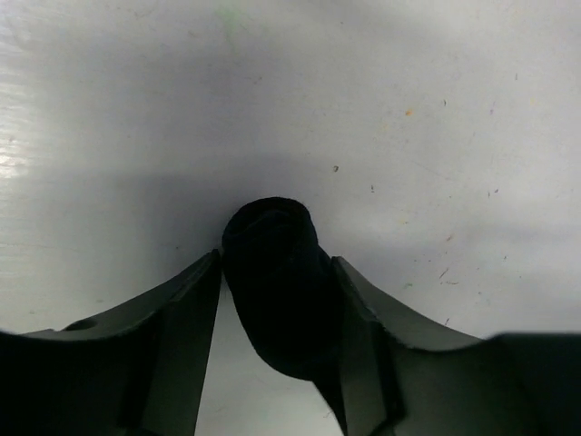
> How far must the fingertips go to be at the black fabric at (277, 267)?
~0.4 in
